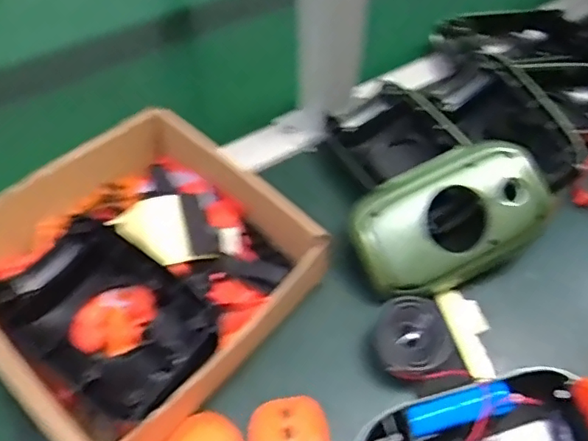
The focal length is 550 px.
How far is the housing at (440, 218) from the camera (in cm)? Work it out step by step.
Edges: (360, 262), (541, 172)
Real size ≈ 16.6 cm
Size in pixels = √((541 - 360)² + (262 - 172)²) = 202 px
Distance from the camera = focal length · real size / size in pixels = 550 · 16.6 / 202 = 45.2 cm
